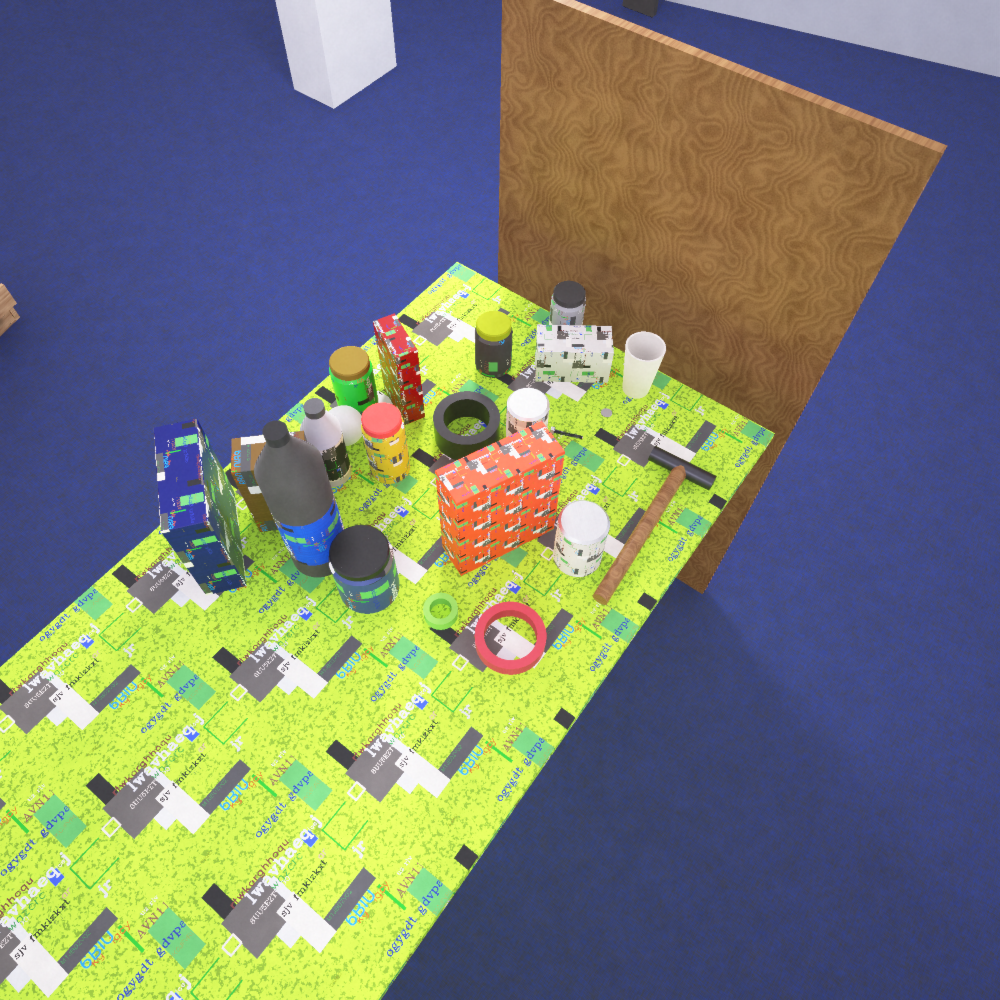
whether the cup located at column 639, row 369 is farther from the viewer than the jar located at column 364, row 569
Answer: yes
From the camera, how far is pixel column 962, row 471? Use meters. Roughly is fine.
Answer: 2.4
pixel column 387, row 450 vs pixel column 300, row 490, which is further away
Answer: pixel column 387, row 450
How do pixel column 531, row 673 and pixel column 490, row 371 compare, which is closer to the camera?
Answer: pixel column 531, row 673
